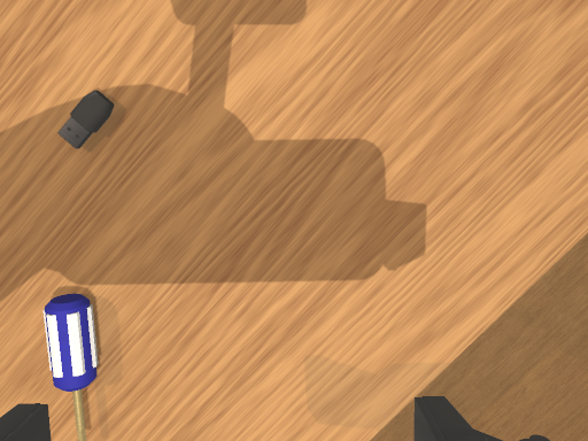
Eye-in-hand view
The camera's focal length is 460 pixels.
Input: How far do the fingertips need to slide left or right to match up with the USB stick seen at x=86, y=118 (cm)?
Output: Left by 8.5 centimetres.
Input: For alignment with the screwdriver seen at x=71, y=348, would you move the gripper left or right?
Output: Left.
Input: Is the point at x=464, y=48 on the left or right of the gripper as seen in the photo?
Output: Right.
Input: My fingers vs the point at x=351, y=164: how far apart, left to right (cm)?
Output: Right by 5.0 centimetres.
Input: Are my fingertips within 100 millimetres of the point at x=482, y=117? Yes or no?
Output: No.
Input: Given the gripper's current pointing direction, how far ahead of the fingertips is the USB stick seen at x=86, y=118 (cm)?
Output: Approx. 10.9 centimetres.
